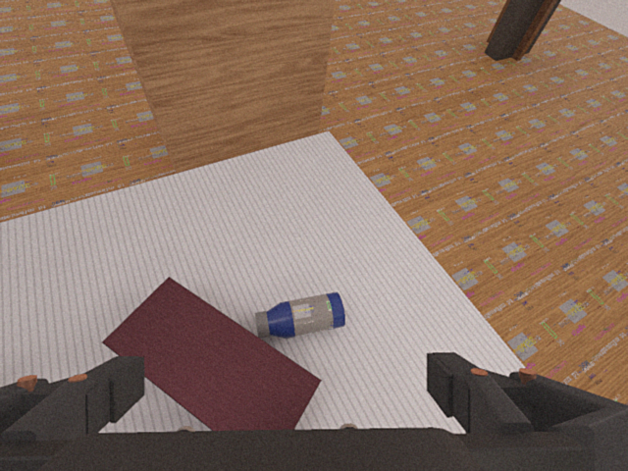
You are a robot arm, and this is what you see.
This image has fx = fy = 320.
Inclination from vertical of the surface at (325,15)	0°
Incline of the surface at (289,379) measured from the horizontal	0°
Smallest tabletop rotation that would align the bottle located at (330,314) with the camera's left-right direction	14°
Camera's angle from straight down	35°
